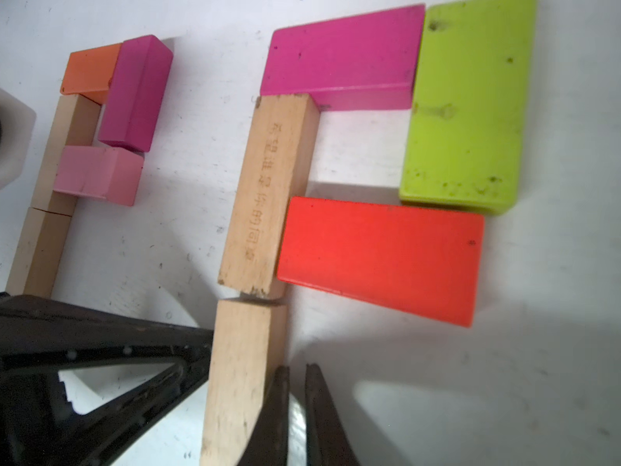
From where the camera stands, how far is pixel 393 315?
9.4 centimetres

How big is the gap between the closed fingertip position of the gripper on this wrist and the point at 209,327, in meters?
0.049

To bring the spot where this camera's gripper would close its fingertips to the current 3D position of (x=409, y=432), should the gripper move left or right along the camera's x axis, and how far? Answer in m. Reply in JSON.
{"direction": "right", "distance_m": 0.036}

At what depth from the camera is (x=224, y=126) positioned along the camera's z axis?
13.1 centimetres

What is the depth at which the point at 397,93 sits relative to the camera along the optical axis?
0.311 ft

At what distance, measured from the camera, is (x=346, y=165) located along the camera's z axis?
0.353 feet

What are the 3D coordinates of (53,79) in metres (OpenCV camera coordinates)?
(-0.220, -0.123, 0.210)

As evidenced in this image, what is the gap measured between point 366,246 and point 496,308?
0.042 m

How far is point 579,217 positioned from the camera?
7.9 cm

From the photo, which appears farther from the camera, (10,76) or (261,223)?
(10,76)

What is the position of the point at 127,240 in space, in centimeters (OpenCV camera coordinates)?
(-10.7, 0.4, 14.7)

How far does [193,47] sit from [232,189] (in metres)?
0.091

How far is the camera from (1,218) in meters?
0.210

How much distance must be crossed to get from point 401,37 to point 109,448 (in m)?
0.170

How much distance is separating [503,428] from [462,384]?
13mm

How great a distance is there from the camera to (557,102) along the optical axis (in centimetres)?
8.6

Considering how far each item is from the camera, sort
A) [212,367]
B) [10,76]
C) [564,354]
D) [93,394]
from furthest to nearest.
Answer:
[10,76] > [93,394] > [212,367] > [564,354]

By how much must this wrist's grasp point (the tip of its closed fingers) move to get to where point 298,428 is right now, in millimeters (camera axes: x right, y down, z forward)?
(0, 19, 3)

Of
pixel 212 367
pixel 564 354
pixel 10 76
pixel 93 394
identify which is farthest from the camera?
pixel 10 76

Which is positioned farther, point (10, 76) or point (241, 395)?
point (10, 76)

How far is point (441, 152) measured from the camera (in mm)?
82

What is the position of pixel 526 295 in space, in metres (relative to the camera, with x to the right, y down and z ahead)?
(0.063, 0.017, 0.081)

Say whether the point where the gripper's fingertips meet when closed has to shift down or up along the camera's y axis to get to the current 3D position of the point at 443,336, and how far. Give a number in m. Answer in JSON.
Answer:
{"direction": "up", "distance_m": 0.019}

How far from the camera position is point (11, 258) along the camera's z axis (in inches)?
7.66

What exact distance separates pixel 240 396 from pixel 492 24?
14.1 centimetres

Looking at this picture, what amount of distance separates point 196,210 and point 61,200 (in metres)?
0.113

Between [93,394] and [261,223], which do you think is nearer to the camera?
[261,223]
